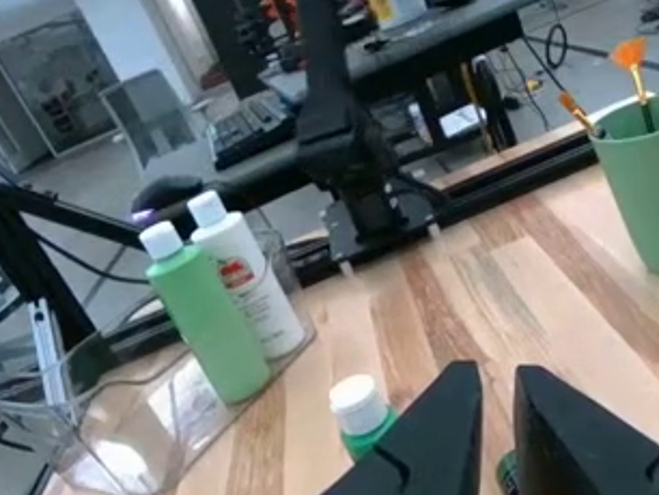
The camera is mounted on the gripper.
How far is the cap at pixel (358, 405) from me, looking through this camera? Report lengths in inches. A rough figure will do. 15 in
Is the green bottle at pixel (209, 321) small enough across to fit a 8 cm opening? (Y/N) Y
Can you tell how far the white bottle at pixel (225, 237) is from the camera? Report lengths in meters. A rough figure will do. 0.60 m
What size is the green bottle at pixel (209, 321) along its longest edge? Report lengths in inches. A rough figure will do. 7 in
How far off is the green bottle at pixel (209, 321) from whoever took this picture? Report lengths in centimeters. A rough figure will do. 59 cm
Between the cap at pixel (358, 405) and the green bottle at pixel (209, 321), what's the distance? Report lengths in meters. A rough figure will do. 0.26 m
